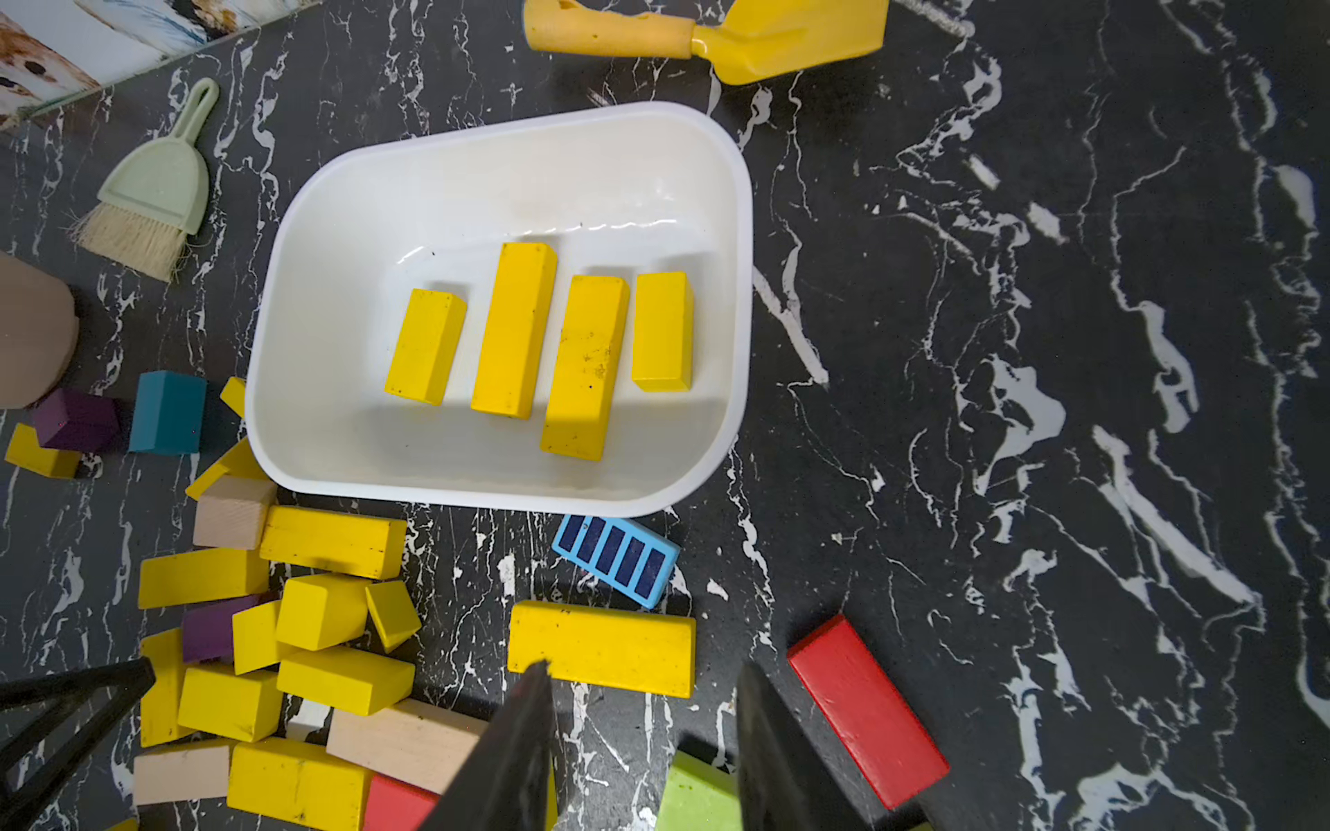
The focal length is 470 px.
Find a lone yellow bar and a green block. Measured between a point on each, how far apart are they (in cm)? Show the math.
Lone yellow bar: at (601, 647), depth ≈ 21.7 cm
Green block: at (695, 794), depth ≈ 19.7 cm
Offset across the image ≈ 6.4 cm
Depth offset = 21.7 − 19.7 = 2.0 cm
Total distance = √(offset across the image² + depth offset²) = √(6.4² + 2.0²) = 6.7 cm
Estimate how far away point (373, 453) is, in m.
0.27
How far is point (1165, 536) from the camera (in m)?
0.18
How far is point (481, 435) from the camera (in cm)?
26.4
